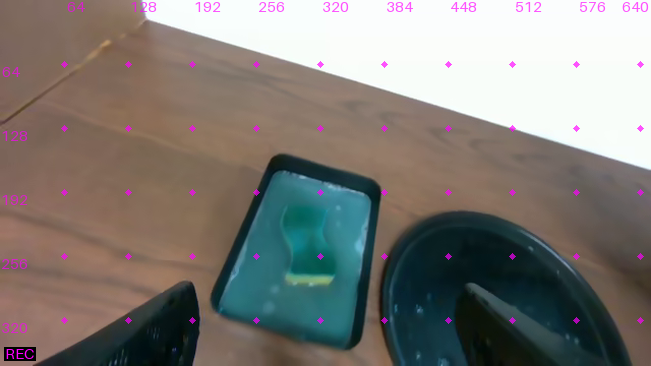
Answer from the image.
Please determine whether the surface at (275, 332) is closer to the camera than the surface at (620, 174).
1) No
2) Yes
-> 2
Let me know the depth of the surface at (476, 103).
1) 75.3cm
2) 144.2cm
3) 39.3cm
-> 1
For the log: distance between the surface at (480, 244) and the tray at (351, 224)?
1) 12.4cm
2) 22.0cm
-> 2
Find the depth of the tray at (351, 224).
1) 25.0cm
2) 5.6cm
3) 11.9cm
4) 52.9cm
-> 4
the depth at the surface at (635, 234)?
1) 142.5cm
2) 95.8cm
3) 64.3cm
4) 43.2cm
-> 3
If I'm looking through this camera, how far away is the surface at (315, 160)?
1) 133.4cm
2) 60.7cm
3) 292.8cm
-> 2
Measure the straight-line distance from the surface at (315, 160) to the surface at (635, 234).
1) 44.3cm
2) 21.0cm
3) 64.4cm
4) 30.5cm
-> 3
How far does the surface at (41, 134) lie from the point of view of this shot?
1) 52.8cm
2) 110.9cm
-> 1
